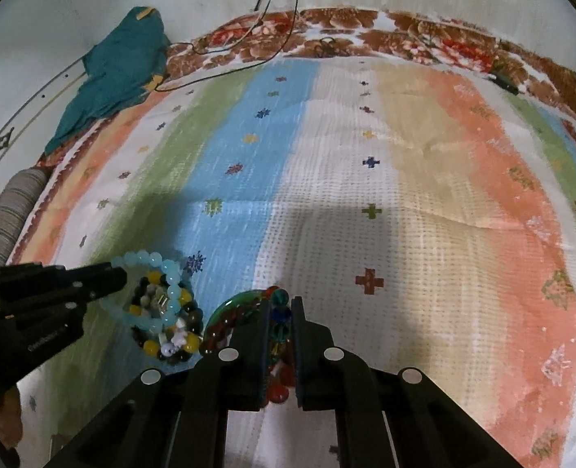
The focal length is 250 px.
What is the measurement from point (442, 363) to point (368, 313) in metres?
0.063

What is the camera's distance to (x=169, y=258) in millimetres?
209

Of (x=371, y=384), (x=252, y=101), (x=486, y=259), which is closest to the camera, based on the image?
(x=371, y=384)

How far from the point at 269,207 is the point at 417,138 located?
18.4 centimetres

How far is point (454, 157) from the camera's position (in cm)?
21.7

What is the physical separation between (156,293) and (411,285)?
20.2 cm

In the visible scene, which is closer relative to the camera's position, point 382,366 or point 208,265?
point 382,366

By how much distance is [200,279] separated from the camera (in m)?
0.191

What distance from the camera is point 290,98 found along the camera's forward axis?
1.084ft

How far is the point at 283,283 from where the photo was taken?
17.5 centimetres

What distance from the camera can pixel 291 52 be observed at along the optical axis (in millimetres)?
475

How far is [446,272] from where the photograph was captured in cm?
15.4

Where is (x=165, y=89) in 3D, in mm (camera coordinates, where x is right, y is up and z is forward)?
(-302, 363, 496)

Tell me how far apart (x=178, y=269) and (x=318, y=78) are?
363 millimetres

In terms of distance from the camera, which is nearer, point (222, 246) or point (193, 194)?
point (222, 246)

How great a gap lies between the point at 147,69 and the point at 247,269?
2.439ft

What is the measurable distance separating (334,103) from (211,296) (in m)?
0.284

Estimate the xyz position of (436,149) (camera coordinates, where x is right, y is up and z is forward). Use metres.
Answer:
(0.162, 0.094, 0.228)

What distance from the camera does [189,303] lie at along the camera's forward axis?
18.0cm

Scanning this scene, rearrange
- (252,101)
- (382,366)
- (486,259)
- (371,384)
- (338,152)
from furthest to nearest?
(252,101) → (338,152) → (486,259) → (382,366) → (371,384)

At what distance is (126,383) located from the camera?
0.478 ft

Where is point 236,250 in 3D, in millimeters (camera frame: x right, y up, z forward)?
(-41, -13, 198)

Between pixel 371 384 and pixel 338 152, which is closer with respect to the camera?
pixel 371 384
